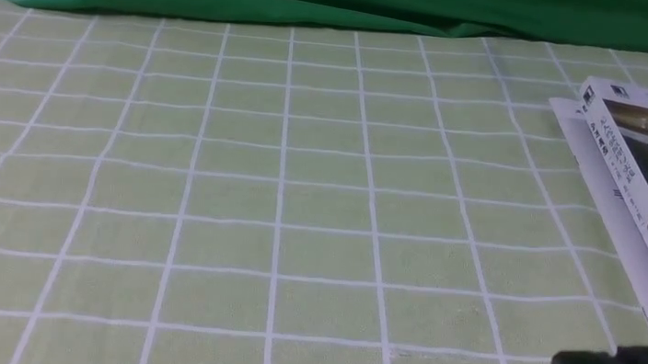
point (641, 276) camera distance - 39.3 centimetres
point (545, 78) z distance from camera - 58.4 centimetres
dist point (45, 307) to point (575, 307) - 23.1 centimetres
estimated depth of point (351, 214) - 42.4 centimetres
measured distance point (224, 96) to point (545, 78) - 22.5 centimetres
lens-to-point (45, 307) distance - 34.5 centimetres
